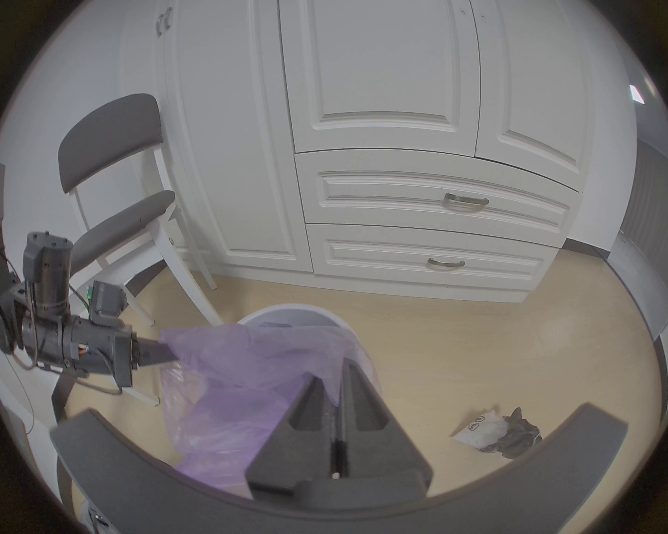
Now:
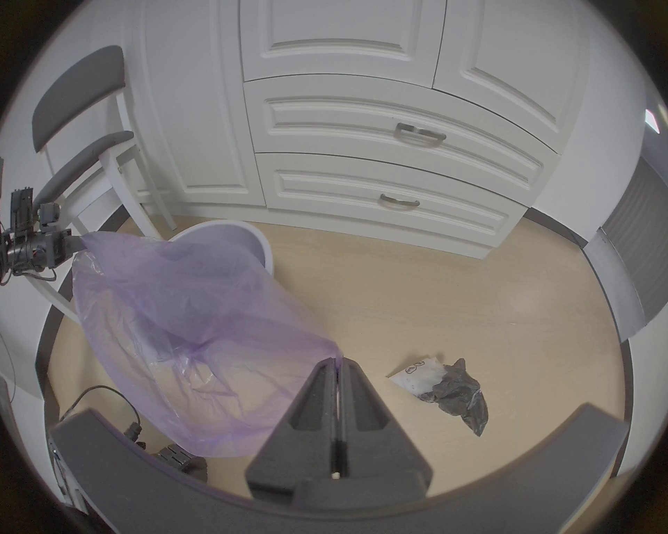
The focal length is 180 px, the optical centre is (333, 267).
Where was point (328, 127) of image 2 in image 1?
[380, 200]
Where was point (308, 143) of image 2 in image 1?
[360, 215]
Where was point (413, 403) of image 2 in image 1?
[475, 455]
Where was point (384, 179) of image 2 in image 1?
[431, 245]
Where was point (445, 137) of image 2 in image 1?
[487, 201]
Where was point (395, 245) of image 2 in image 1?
[440, 302]
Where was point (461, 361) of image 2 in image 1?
[518, 410]
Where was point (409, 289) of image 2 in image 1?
[461, 346]
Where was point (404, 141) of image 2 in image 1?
[450, 209]
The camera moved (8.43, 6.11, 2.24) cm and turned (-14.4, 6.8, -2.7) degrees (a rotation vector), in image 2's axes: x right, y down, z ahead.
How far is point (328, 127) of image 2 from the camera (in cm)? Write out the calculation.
Match in image 1: (380, 200)
Lens distortion: too large to triangulate
Estimated depth: about 33.7 cm
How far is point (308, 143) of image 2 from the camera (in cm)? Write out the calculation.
Match in image 1: (360, 215)
Lens distortion: too large to triangulate
Estimated depth: about 37.3 cm
